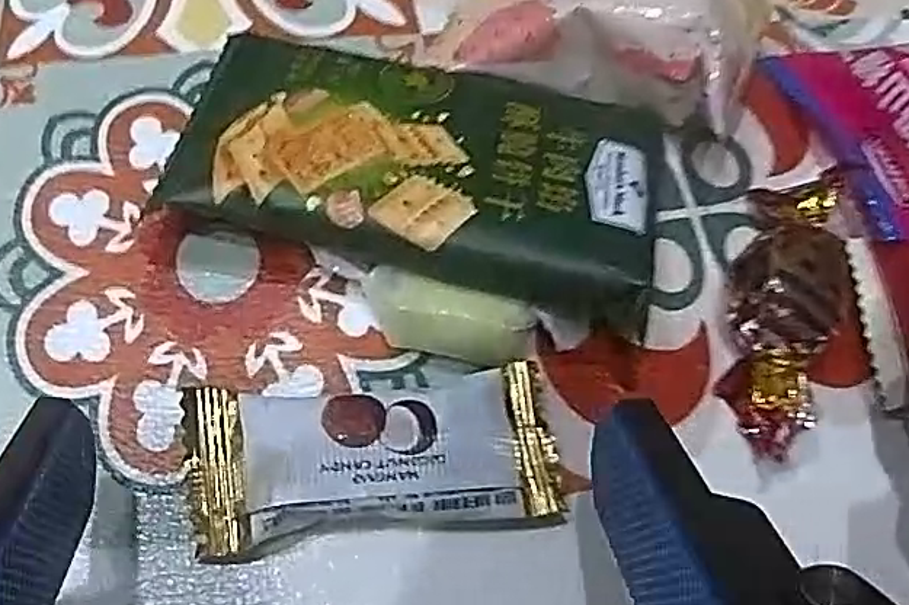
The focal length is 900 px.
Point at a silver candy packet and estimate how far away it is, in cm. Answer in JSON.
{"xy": [377, 469], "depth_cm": 12.7}
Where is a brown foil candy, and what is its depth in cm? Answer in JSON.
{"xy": [784, 316], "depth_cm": 13.6}
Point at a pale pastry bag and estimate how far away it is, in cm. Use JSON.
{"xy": [617, 39], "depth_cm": 16.0}
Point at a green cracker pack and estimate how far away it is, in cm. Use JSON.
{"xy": [428, 185], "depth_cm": 14.4}
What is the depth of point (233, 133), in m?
0.153
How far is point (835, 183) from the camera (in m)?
0.155
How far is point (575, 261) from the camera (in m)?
0.135
